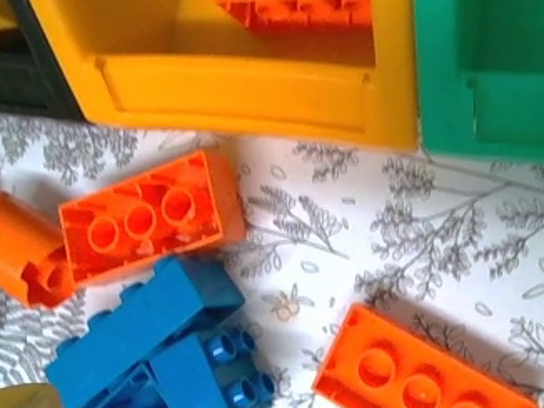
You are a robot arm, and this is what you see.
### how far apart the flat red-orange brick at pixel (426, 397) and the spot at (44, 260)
~14.4 centimetres

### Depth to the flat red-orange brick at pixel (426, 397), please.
~20.5 centimetres

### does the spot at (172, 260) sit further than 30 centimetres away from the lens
no

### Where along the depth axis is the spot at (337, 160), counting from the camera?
~23.4 centimetres

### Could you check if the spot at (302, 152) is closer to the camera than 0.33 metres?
yes

